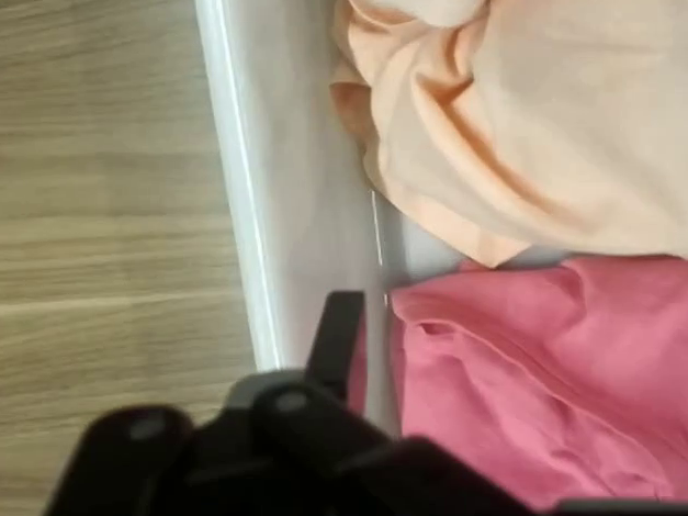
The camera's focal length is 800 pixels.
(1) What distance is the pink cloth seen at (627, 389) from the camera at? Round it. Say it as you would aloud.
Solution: Twelve inches
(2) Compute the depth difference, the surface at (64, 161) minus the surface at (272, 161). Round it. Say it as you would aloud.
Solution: Four inches
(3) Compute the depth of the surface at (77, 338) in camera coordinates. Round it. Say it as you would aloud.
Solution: Seventeen inches
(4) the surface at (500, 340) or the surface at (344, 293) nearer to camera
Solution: The surface at (344, 293)
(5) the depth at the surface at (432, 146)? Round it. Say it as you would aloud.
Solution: Ten inches
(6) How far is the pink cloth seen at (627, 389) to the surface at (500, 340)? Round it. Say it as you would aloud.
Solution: Two inches
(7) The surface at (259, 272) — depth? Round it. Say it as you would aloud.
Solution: Eleven inches
